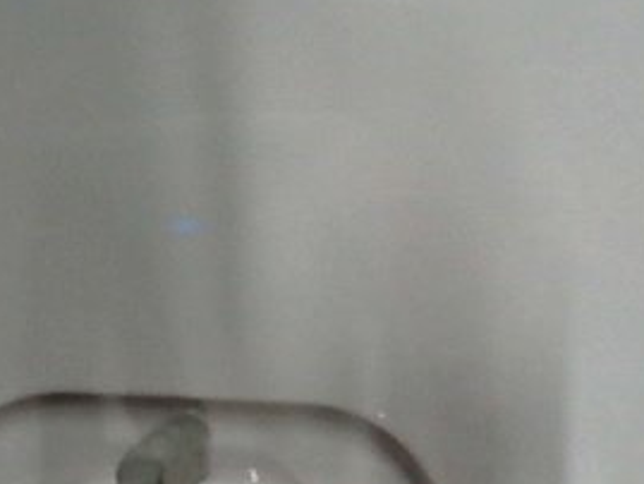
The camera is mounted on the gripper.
How far does the camera sit from the point at [489, 154] (m)?
Answer: 0.189 metres
How far back from the lens is the point at [286, 180] (m)?
Answer: 0.183 metres
Please report the distance between the lens and the point at [300, 219]. (Unit: m)
Answer: 0.184 metres
What's the z-distance of the point at [623, 209] from the camera (m)?
Answer: 0.191 metres
Looking at this photo, what's the depth of the point at [597, 106] (m)?
Answer: 0.189 metres
How far does the point at [642, 195] lie from the point of view of this shot (m)?
Answer: 0.191 metres
Give me the range from the camera to the point at [324, 32]. (Unit: m)
Answer: 0.182 metres
